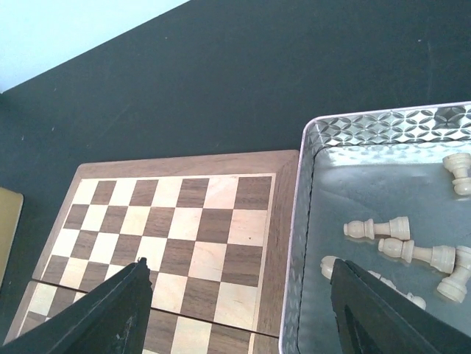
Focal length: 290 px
- How far away does the square brown-and-tan wooden chessboard at <207, 217> sit from the point where this was shot?
- Relative to the camera, the square brown-and-tan wooden chessboard at <207, 217> sits at a depth of 10 in.
- sideways offset the square brown-and-tan wooden chessboard at <207, 217> vs gripper
- Lining my fingers up with the square brown-and-tan wooden chessboard at <207, 217> takes a sideways move of 1 in to the left.
